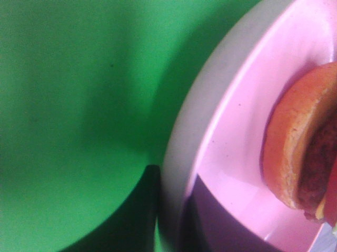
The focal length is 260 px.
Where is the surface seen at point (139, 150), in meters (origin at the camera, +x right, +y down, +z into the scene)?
(-0.016, 0.018, 0.138)

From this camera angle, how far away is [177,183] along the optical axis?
0.089 m

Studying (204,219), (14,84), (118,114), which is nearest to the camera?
(204,219)

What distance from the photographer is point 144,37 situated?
12.4cm

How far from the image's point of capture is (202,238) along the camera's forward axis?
6.9cm

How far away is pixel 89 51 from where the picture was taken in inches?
4.38

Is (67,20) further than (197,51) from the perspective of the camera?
No

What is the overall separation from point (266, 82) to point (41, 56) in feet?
0.346

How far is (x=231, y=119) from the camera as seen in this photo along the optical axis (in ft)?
0.424

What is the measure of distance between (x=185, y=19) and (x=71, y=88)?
0.216 ft

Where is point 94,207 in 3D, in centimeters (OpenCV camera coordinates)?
(-3.7, 4.5, 13.2)

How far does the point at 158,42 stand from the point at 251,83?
0.049m

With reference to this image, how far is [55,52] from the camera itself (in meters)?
0.104

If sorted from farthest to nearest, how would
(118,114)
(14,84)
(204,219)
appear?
(118,114)
(14,84)
(204,219)

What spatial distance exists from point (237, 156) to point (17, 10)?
0.118m

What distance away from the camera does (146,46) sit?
126 mm

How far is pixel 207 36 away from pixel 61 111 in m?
0.085

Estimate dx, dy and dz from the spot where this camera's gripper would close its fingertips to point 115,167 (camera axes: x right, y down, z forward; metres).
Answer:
(-0.027, -0.006, 0.012)

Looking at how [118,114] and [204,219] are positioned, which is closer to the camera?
[204,219]

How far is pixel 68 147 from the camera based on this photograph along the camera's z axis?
117mm

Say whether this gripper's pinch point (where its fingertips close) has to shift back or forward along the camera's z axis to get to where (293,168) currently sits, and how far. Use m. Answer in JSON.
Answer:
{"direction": "forward", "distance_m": 0.023}

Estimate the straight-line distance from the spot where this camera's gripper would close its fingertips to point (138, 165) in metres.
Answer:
0.026

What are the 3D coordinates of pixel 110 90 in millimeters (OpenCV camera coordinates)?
(-27, -12, 121)

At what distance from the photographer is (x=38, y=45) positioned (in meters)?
0.100

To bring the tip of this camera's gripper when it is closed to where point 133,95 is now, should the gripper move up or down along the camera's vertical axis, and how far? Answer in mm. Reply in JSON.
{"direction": "up", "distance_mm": 42}
